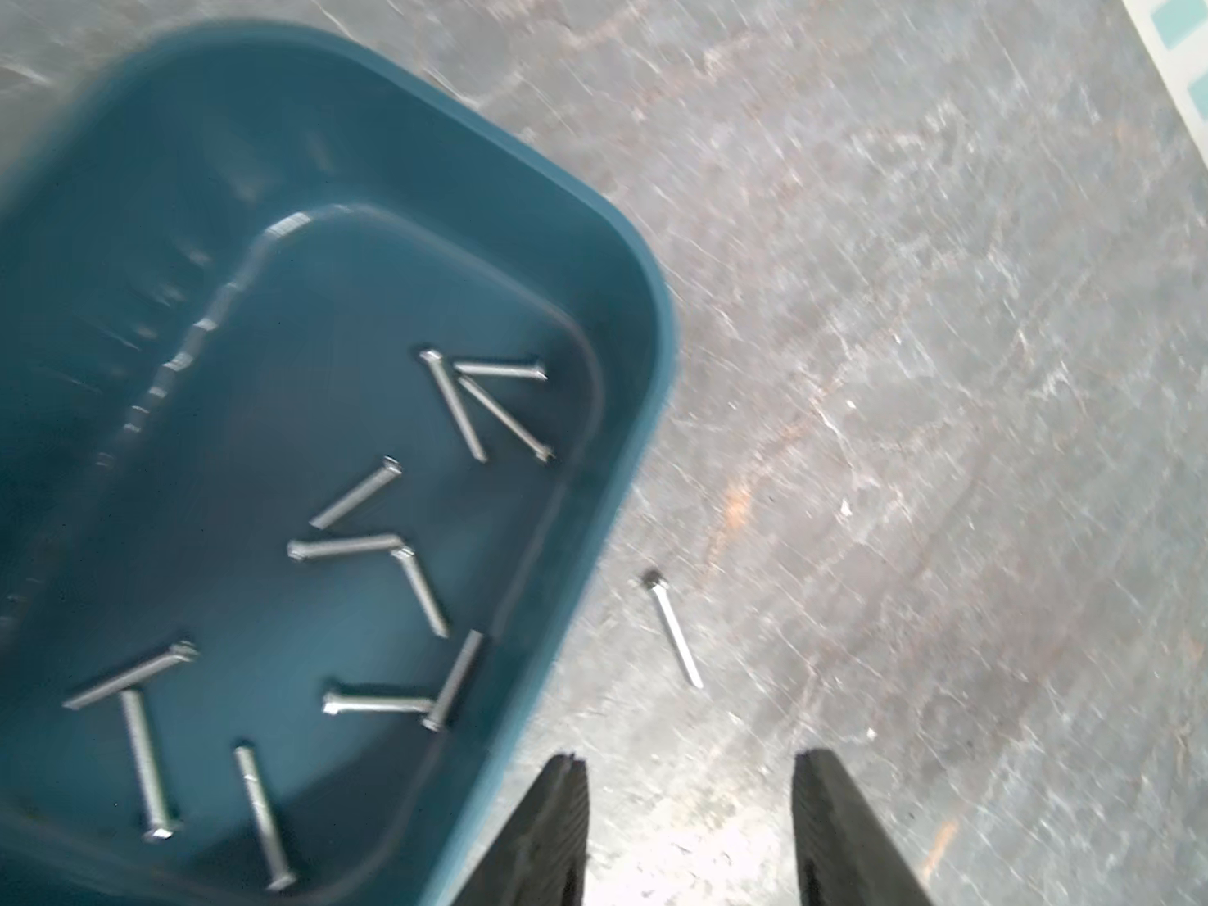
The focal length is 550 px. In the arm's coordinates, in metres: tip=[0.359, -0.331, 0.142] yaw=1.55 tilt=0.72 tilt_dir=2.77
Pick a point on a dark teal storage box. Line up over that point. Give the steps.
Dark teal storage box: at (268, 219)
Where the gripper would land: (587, 682)
Offset right in the picture ~ -0.119 m
Offset up in the picture ~ 0.153 m
Picture right, in the arm's axes = (cos(yaw), sin(yaw)) = (cos(1.55), sin(1.55)) = (0.021, 1.000)
Picture up, in the arm's axes = (-sin(yaw), cos(yaw)) = (-1.000, 0.021)
Move = offset right * picture right + offset up * picture up = -0.119 * (0.021, 1.000) + 0.153 * (-1.000, 0.021) = (-0.155, -0.116) m
New position = tip + move = (0.359, -0.331) + (-0.155, -0.116) = (0.204, -0.447) m
Distance to move = sqrt((-0.155)**2 + (-0.116)**2) = 0.194 m
Lined up to begin with (within 0.02 m)? 0.194 >= 0.02, so no
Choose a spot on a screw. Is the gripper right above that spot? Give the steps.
Screw: at (388, 468)
Where the gripper would land: (587, 682)
Offset right in the picture ~ -0.075 m
Offset up in the picture ~ 0.072 m
Picture right, in the arm's axes = (cos(yaw), sin(yaw)) = (cos(1.55), sin(1.55)) = (0.021, 1.000)
Picture up, in the arm's axes = (-sin(yaw), cos(yaw)) = (-1.000, 0.021)
Move = offset right * picture right + offset up * picture up = -0.075 * (0.021, 1.000) + 0.072 * (-1.000, 0.021) = (-0.074, -0.073) m
New position = tip + move = (0.359, -0.331) + (-0.074, -0.073) = (0.285, -0.404) m
Distance to move = sqrt((-0.074)**2 + (-0.073)**2) = 0.104 m
Lined up (within 0.02 m)? 0.104 >= 0.02, so no
